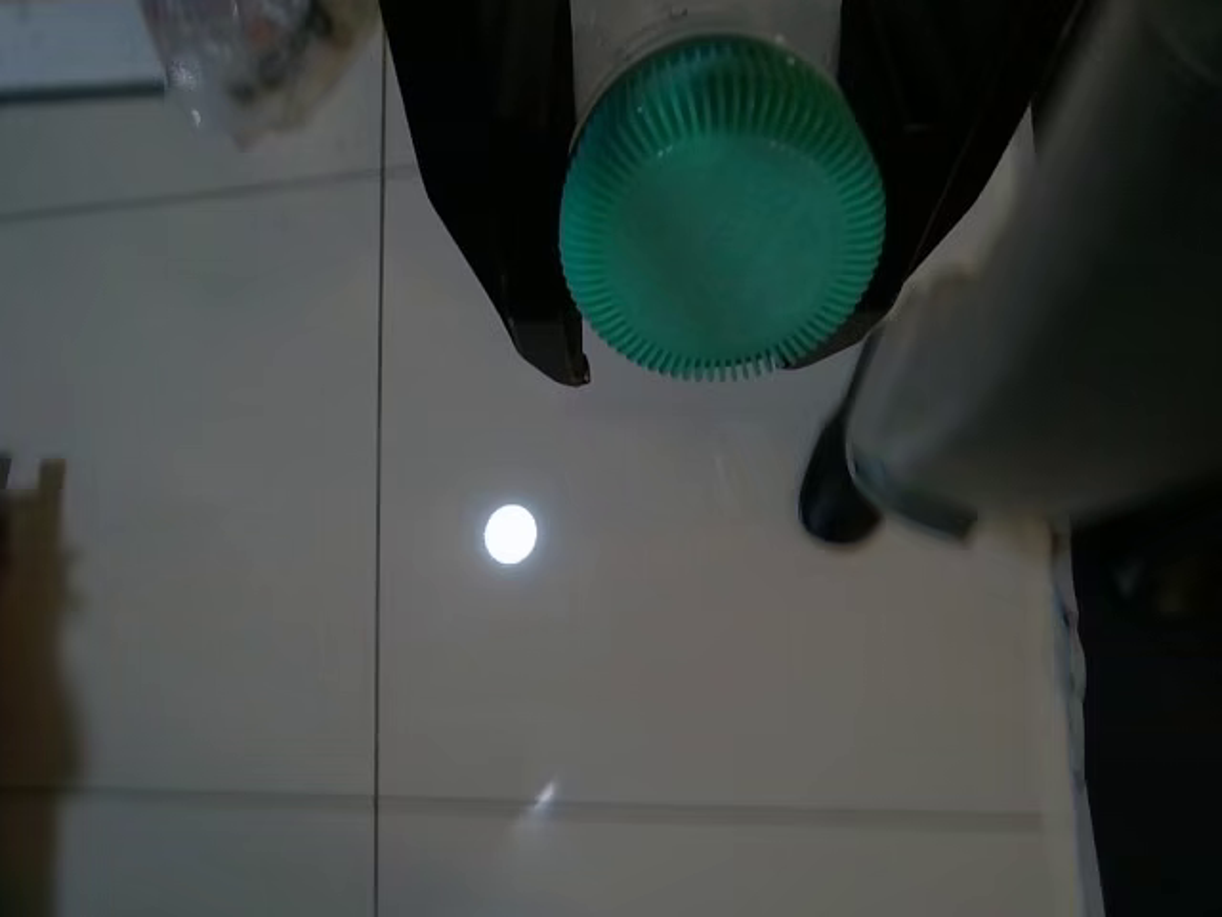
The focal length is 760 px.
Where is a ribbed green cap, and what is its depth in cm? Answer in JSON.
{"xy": [722, 205], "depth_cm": 6.8}
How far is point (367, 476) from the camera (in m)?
0.610
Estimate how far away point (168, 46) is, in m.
0.609
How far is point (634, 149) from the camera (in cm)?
6.6
